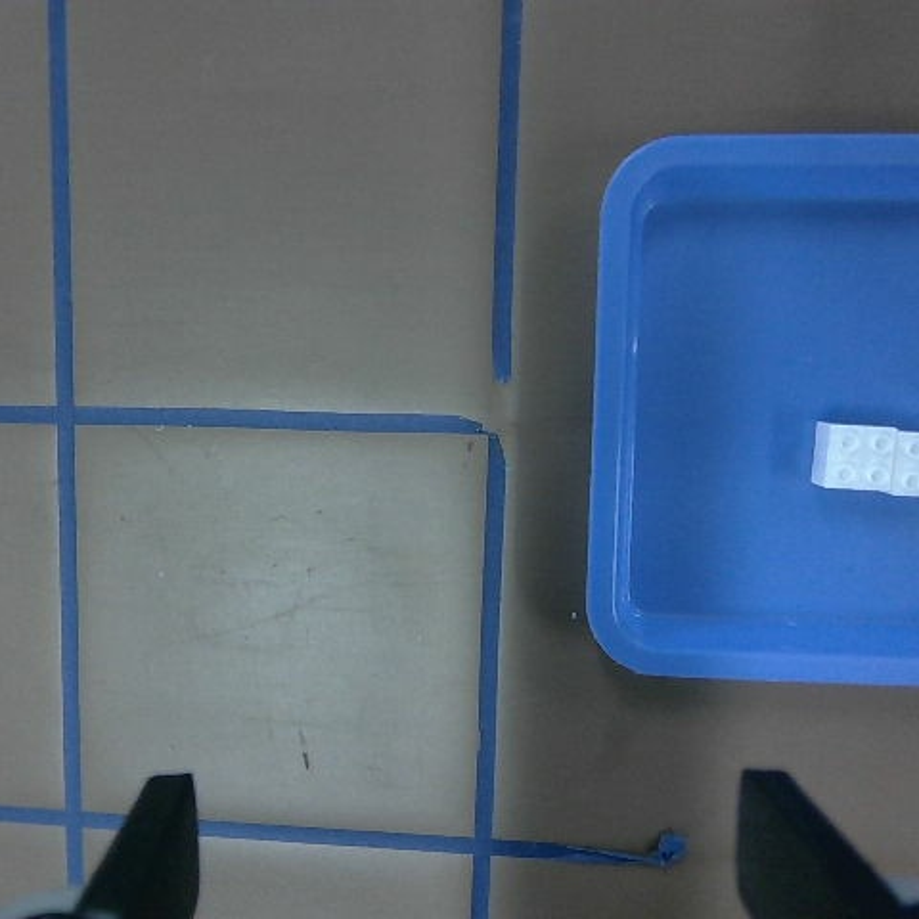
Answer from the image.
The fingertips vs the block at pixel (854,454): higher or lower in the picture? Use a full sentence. In the picture, the fingertips appear lower than the block at pixel (854,454).
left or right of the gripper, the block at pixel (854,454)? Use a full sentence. Aligning the TCP with the block at pixel (854,454) requires a shift to the right.
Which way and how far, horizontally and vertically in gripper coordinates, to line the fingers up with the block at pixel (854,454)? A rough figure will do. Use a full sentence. The sideways and vertical offset from the gripper's axis to the block at pixel (854,454) is 0.21 metres to the right and 0.03 metres up.
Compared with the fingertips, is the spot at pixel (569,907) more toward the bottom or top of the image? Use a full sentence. The spot at pixel (569,907) is closer to the bottom edge than the fingertips.
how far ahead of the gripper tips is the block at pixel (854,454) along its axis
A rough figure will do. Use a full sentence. Counting only the direction the gripper points, the block at pixel (854,454) is ahead of the jaw tips by 0.29 metres.
